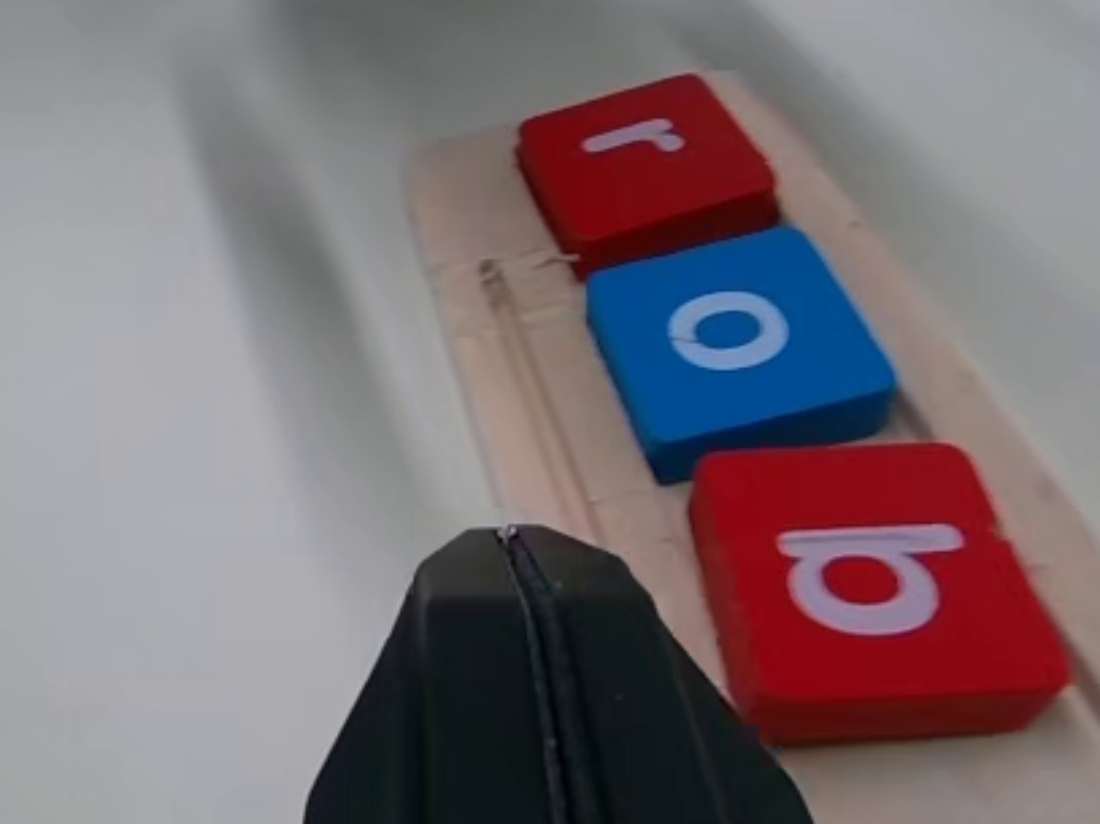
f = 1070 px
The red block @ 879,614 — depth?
About 0.108 meters from the camera.
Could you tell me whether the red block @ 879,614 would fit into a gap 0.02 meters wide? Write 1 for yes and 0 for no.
0
